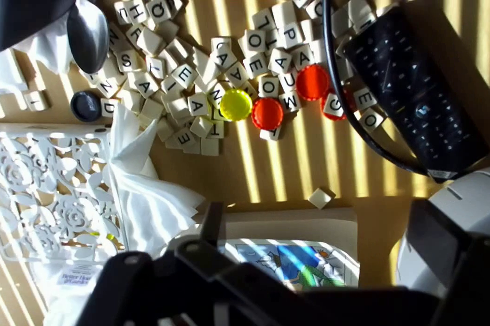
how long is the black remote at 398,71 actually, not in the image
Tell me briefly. I make the black remote at 398,71 about 0.159 m.
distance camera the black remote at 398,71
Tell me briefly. That's 0.296 m.
